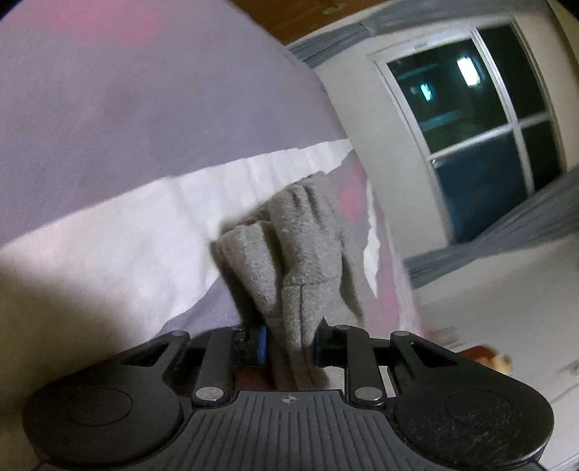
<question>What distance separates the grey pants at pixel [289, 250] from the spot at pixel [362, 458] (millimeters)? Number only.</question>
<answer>100</answer>
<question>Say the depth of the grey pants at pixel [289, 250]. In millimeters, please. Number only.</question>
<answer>130</answer>
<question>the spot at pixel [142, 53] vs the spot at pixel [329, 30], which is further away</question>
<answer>spot at pixel [329, 30]</answer>
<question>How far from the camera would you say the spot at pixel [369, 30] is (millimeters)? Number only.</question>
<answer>1112</answer>
